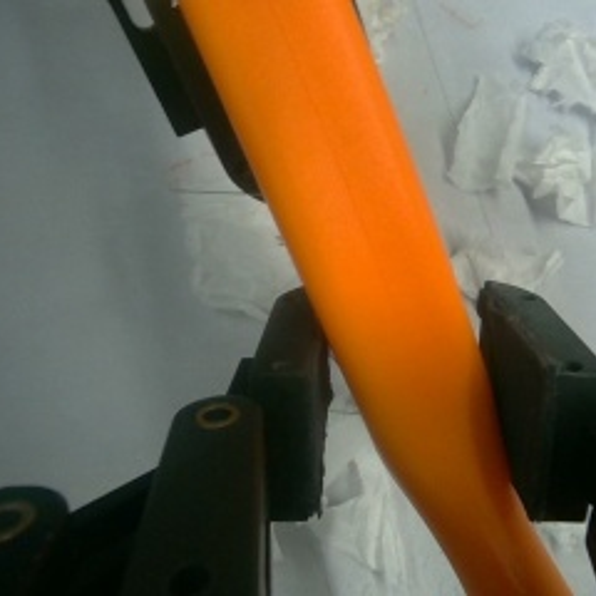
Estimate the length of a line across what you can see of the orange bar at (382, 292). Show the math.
Physical size ≈ 2.1 cm
Opposite edges: (322, 320), (449, 263)
Size in the image = √((449 − 322)² + (320 − 263)²) = 139 px
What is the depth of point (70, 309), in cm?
18.0
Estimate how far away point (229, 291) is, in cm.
18.8
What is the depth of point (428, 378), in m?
0.080
